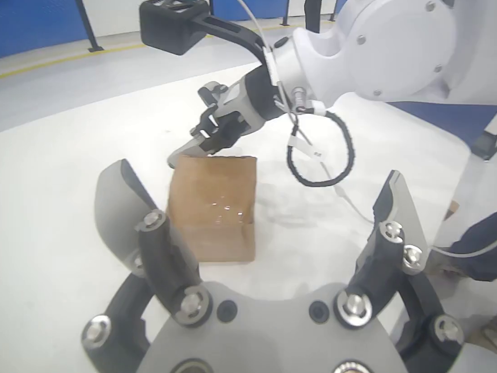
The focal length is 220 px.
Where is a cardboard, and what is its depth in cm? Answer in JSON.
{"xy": [212, 192], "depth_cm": 19.1}
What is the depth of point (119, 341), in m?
0.06
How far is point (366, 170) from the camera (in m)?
0.36
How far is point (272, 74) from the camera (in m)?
0.19
